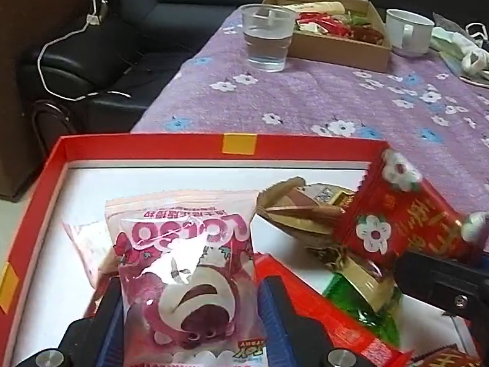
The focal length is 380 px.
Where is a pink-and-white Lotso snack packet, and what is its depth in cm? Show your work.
Position in the image: (194, 333)
Opposite edges: (125, 306), (256, 298)
Size in pixels = √((256 - 125)² + (306 - 298)²) = 131 px
Real size ≈ 3.8 cm
Distance = focal length × real size / size in pixels = 380 × 3.8 / 131 = 11.0 cm
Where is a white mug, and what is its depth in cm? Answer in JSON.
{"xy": [410, 31], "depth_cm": 47.4}
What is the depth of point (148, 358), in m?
0.100
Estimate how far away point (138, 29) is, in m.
1.459
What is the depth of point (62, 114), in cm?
124.3
